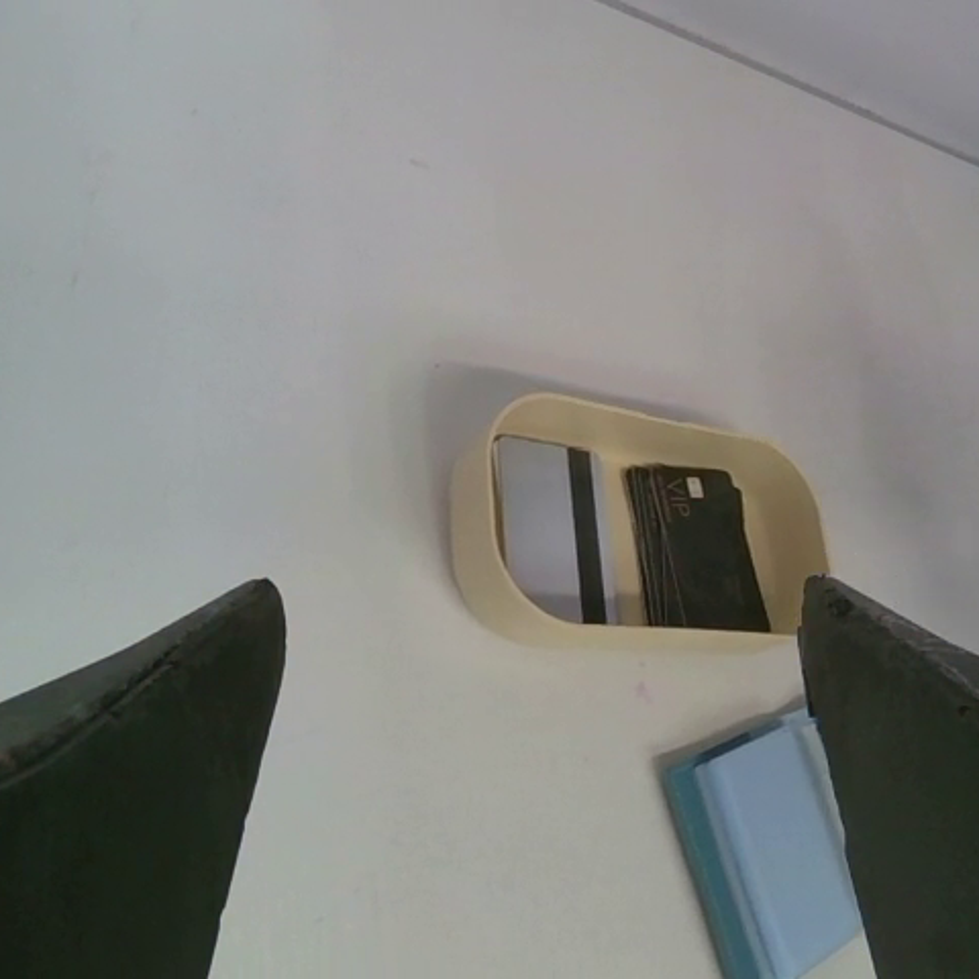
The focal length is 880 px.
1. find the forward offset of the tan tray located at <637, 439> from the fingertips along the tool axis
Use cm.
Roughly 20.8 cm.
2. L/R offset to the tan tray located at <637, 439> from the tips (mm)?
45 mm to the right, approximately.
